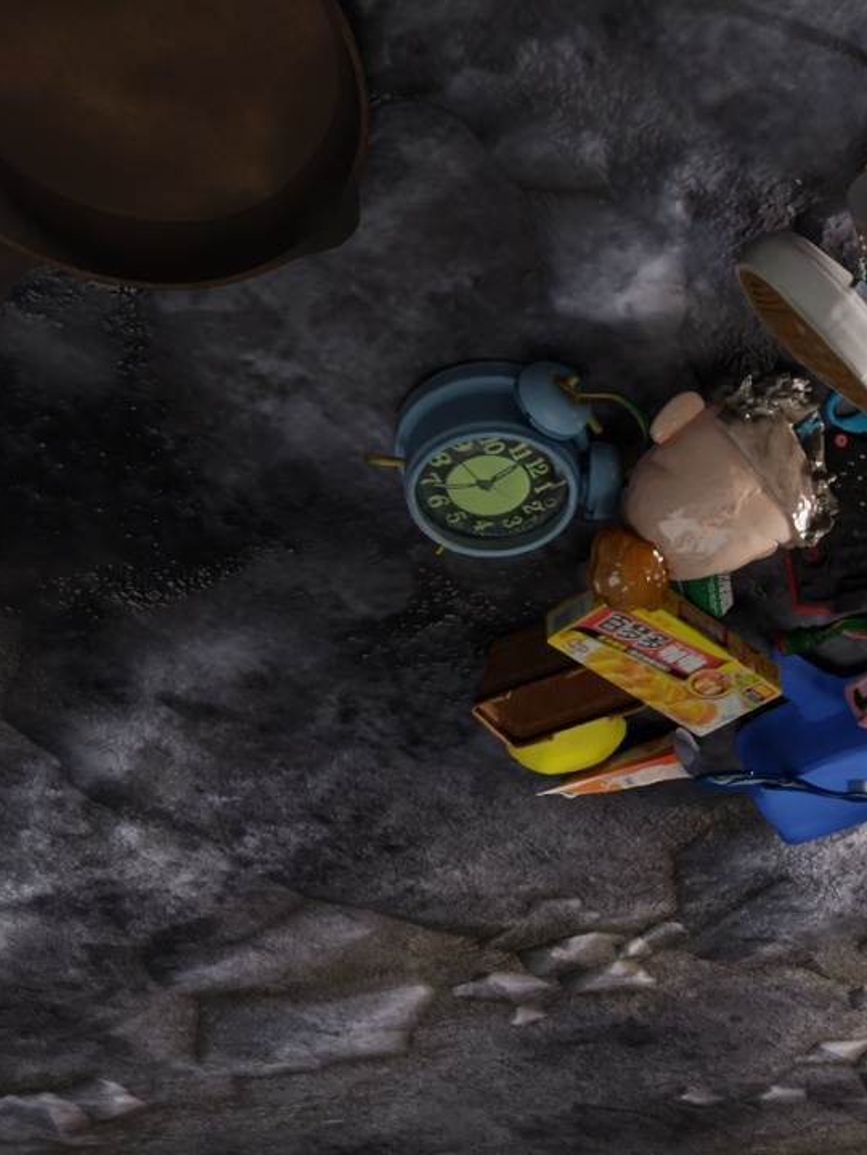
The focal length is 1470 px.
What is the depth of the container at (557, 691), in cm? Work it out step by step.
Endpoints: (520, 629), (626, 715)
True size ≈ 9.7 cm
Size in the image = √((626 - 520)² + (715 - 629)²) = 136 px
Depth = focal length × true size / size in the image = 1470 × 9.7 / 136 = 104.8 cm
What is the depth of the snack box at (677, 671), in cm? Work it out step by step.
Endpoints: (575, 595), (757, 708)
True size ≈ 14.0 cm
Size in the image = √((757 - 575)² + (708 - 595)²) = 214 px
Depth = focal length × true size / size in the image = 1470 × 14.0 / 214 = 96.2 cm
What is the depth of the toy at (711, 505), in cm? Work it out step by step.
Endpoints: (588, 578), (828, 478)
True size ≈ 15.3 cm
Size in the image = √((828 - 588)² + (578 - 478)²) = 260 px
Depth = focal length × true size / size in the image = 1470 × 15.3 / 260 = 86.5 cm
